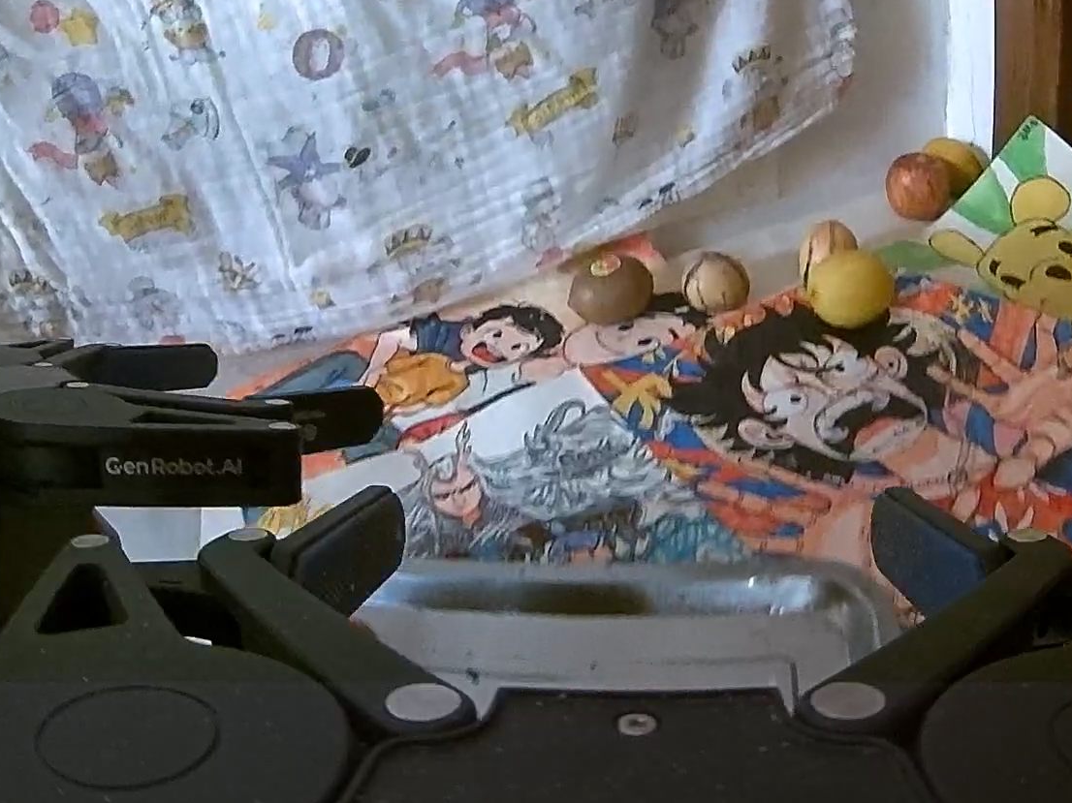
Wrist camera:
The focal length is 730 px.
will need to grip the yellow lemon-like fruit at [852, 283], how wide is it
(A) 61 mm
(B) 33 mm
(A)
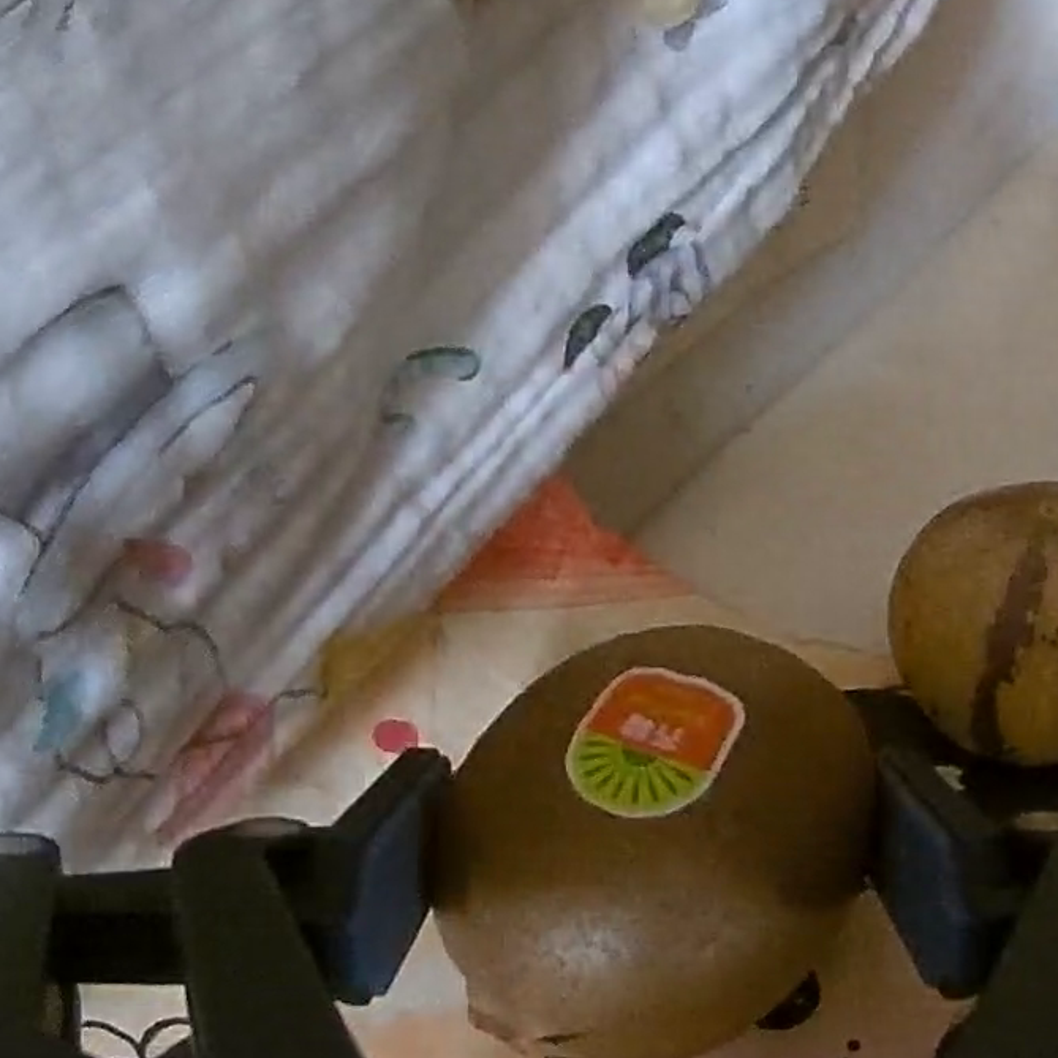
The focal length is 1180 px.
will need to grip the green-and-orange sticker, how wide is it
17 mm
